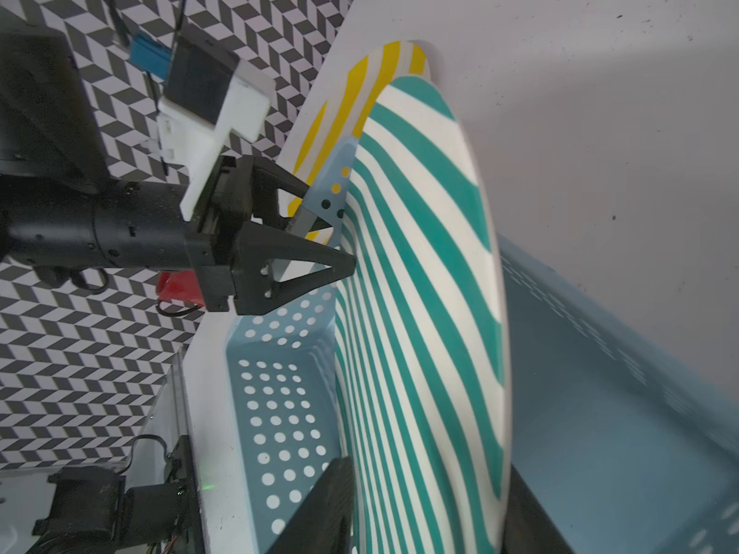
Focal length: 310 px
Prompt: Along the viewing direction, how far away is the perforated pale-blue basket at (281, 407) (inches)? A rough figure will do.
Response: 11

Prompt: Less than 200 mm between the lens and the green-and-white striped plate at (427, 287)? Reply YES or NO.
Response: YES

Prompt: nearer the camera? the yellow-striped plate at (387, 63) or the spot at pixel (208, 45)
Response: spot at pixel (208, 45)

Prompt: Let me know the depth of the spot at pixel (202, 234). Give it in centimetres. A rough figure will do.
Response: 19

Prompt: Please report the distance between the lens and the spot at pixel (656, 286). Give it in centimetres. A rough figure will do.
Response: 15

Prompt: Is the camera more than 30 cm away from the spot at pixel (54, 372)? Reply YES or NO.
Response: YES

